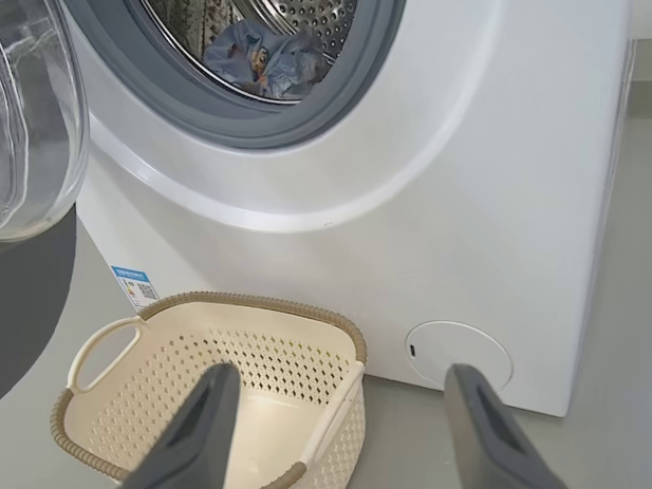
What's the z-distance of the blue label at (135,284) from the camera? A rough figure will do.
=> 67 cm
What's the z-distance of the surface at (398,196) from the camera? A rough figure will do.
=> 41 cm
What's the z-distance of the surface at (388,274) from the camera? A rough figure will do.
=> 47 cm
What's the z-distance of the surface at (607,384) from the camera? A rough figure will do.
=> 52 cm
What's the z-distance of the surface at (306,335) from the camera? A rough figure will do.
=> 52 cm
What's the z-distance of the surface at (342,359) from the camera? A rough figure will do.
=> 50 cm
